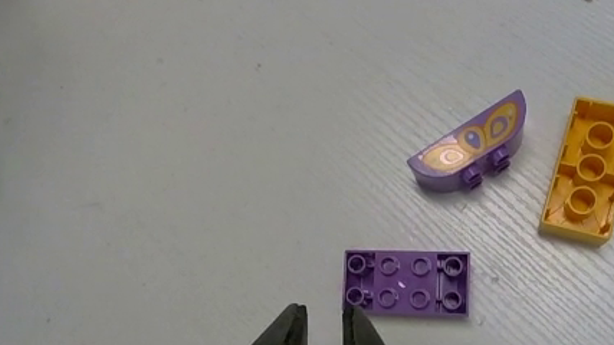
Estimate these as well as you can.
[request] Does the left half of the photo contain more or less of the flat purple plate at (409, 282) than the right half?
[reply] less
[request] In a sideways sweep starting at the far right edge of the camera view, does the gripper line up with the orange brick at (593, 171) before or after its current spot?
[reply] before
